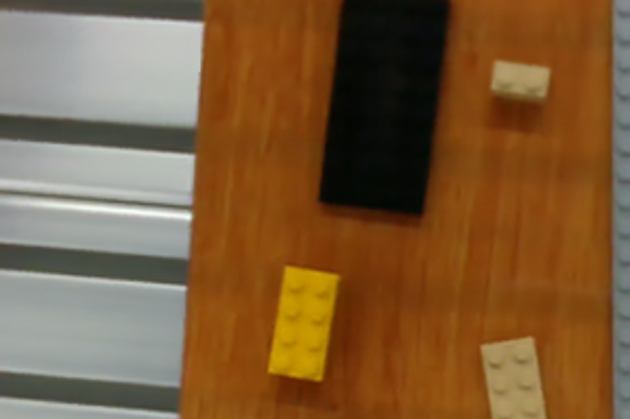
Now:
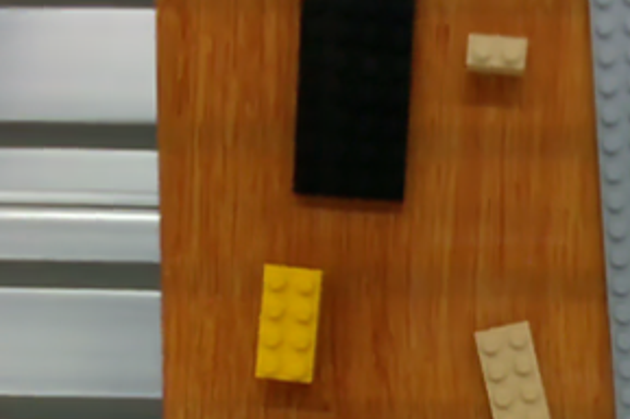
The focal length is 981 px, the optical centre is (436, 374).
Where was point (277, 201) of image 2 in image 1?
[303, 208]
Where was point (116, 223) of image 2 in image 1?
[146, 219]
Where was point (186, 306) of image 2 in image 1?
[209, 301]
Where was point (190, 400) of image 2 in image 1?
[206, 391]
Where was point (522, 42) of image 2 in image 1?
[545, 71]
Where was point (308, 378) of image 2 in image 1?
[318, 377]
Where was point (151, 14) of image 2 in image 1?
[199, 27]
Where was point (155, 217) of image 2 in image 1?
[187, 216]
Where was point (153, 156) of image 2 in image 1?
[190, 158]
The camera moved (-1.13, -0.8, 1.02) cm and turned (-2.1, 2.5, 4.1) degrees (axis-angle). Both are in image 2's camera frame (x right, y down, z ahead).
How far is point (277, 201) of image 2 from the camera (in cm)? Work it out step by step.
Match in image 1: (303, 208)
Lens distortion: small
Corrected for the turn = (303, 208) rotated by (2.1, -2.5, -4.1) degrees = (245, 181)
Parallax in x = 245 - 277 = -32 px
Pixels from centre = 245 - 436 = -191 px
Depth = (focal length * move right - pixels from centre * move ahead) / parallax = (981 * (-1.13) - (-191) * 1.02) / (-32) = (-1108.53 - (-194.82)) / (-32) = -913.71 / (-32) = 28.6 cm
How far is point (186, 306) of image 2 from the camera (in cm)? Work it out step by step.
Match in image 1: (209, 301)
Lens distortion: small
Corrected for the turn = (209, 301) rotated by (2.1, -2.5, -4.1) degrees = (157, 282)
Parallax in x = 157 - 186 = -29 px
Pixels from centre = 157 - 436 = -279 px
Depth = (focal length * move right - pixels from centre * move ahead) / parallax = (981 * (-1.13) - (-279) * 1.02) / (-29) = (-1108.53 - (-284.58)) / (-29) = -823.95 / (-29) = 28.4 cm
